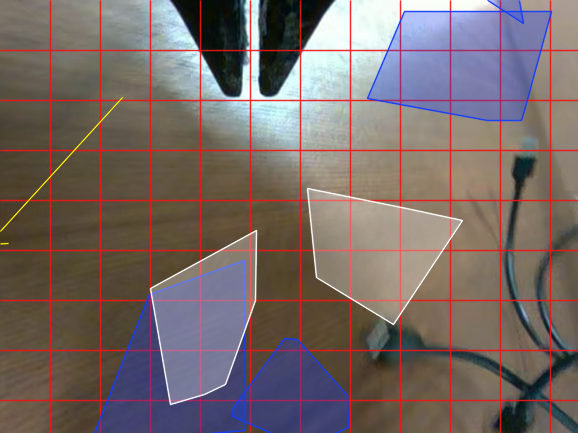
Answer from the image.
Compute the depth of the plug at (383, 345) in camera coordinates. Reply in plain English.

In this image, the depth of the plug at (383, 345) is roughly 200mm.

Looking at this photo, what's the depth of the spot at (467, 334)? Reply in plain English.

The spot at (467, 334) appears at a camera distance of 284mm.

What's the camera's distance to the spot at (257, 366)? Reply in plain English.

The distance between the lens and the spot at (257, 366) is 138mm.

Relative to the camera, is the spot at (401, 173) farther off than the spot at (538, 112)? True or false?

false

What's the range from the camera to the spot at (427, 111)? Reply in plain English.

The camera sees the spot at (427, 111) at a depth of 348mm.

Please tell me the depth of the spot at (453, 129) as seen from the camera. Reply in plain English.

The camera sees the spot at (453, 129) at a depth of 393mm.

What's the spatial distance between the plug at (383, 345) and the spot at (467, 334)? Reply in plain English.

The distance separating the plug at (383, 345) and the spot at (467, 334) is roughly 108mm.

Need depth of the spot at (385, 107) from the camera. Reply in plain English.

From the viewpoint of this photo, the spot at (385, 107) is 284mm away.

